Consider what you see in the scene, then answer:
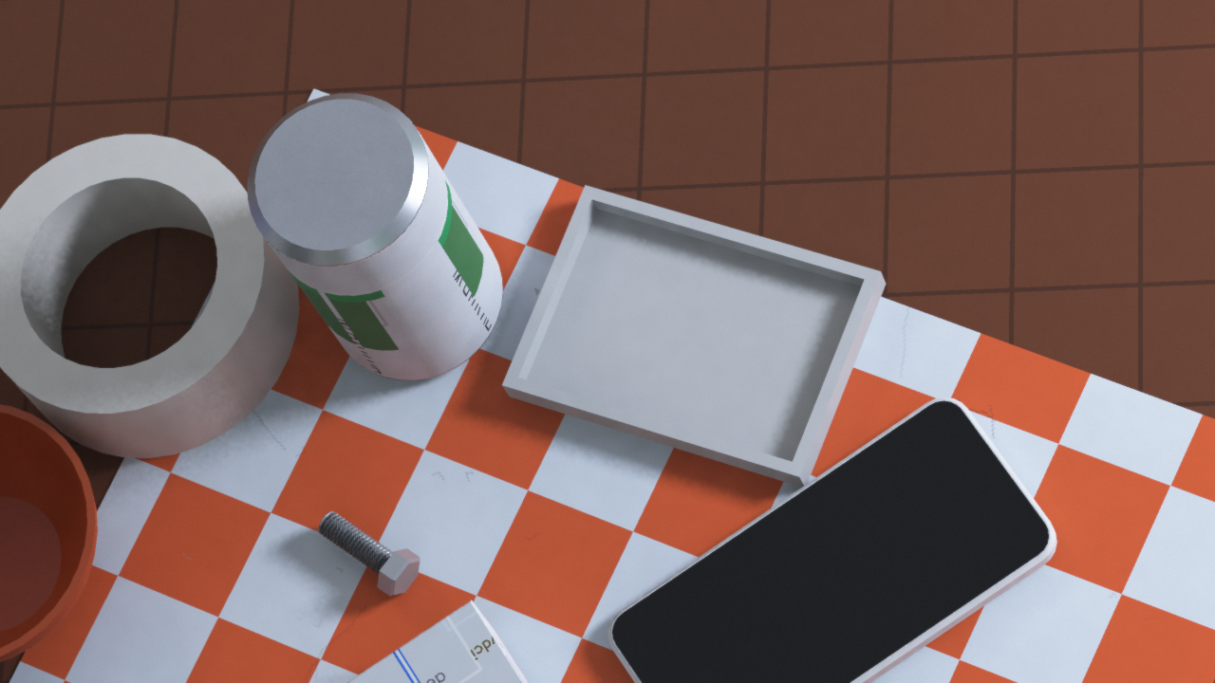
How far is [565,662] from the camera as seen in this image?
5.720 feet

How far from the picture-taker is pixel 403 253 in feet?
5.574

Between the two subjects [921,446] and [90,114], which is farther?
[90,114]

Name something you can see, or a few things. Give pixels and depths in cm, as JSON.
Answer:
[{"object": "bolt", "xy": [372, 554], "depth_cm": 176.2}, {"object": "tray", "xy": [695, 335], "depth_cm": 177.6}]

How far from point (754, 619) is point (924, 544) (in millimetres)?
66

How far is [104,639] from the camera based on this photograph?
5.857 feet

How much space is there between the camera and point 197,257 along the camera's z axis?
183.6 cm

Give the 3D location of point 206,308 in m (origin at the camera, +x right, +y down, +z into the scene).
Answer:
(-0.147, -0.012, 1.772)

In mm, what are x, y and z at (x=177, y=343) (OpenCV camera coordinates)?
(-158, 1, 1769)

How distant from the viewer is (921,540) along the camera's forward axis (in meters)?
1.723

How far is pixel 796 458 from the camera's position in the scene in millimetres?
1740

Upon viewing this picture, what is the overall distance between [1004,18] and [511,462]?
0.813 ft

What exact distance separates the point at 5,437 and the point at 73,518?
0.131 feet

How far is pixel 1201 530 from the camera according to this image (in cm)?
171.1

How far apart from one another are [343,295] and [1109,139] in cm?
29.0

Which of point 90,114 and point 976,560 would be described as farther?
point 90,114

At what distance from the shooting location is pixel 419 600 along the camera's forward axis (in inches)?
69.46
